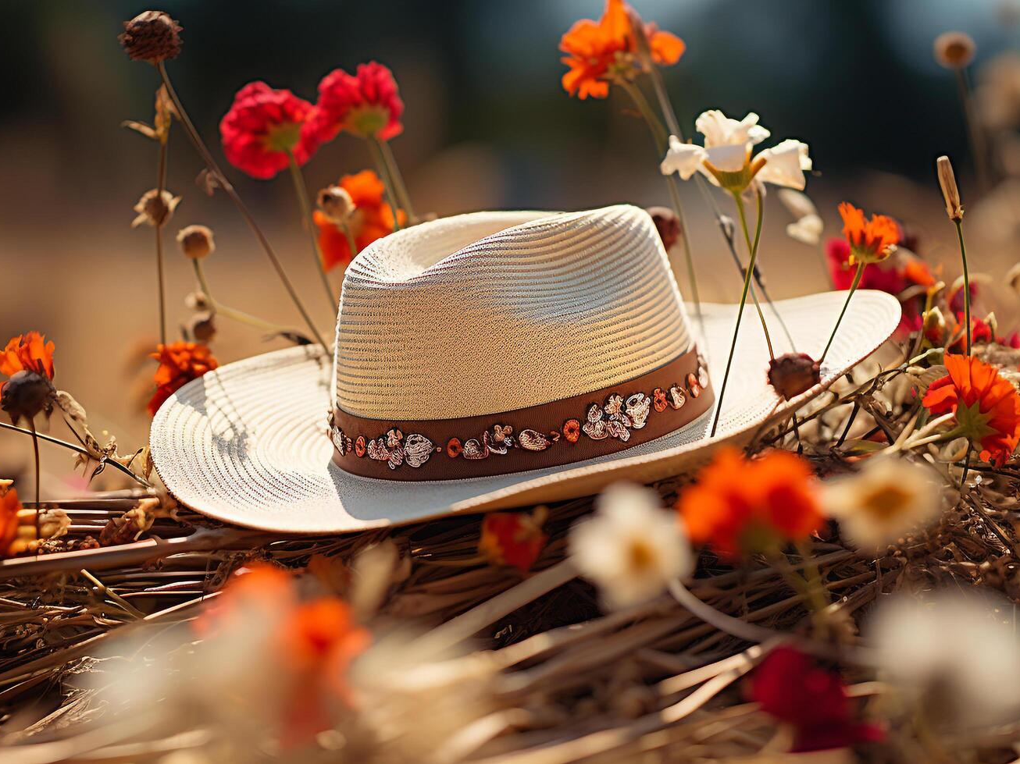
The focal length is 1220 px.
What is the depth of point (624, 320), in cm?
57.5
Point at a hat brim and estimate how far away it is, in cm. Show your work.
Position in the image: (305, 493)
Endpoints: (160, 471), (894, 327)
Size in the image = sqrt((894 - 160)^2 + (471 - 327)^2) = 748 px
Physical size ≈ 38.7 cm
Distance = focal length * physical size / size in the image = 1220 * 38.7 / 748 = 63.1 cm
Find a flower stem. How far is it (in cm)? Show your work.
Position in the image: (238, 201)
Endpoints: (158, 62), (326, 353)
Size in the image = sqrt((326 - 158)^2 + (353 - 62)^2) = 336 px
Physical size ≈ 19.7 cm
Distance = focal length * physical size / size in the image = 1220 * 19.7 / 336 = 71.5 cm
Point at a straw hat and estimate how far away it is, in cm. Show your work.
Position in the image: (489, 382)
Endpoints: (156, 446), (896, 302)
Size in the image = sqrt((896 - 156)^2 + (446 - 302)^2) = 754 px
Physical size ≈ 36.1 cm
Distance = focal length * physical size / size in the image = 1220 * 36.1 / 754 = 58.4 cm
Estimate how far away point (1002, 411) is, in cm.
49.1
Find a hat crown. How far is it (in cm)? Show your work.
Position in the image: (504, 312)
Endpoints: (336, 344), (673, 282)
Size in the image = sqrt((673 - 336)^2 + (344 - 282)^2) = 343 px
Physical size ≈ 16.3 cm
Distance = focal length * physical size / size in the image = 1220 * 16.3 / 343 = 58.0 cm
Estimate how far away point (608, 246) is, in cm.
58.9
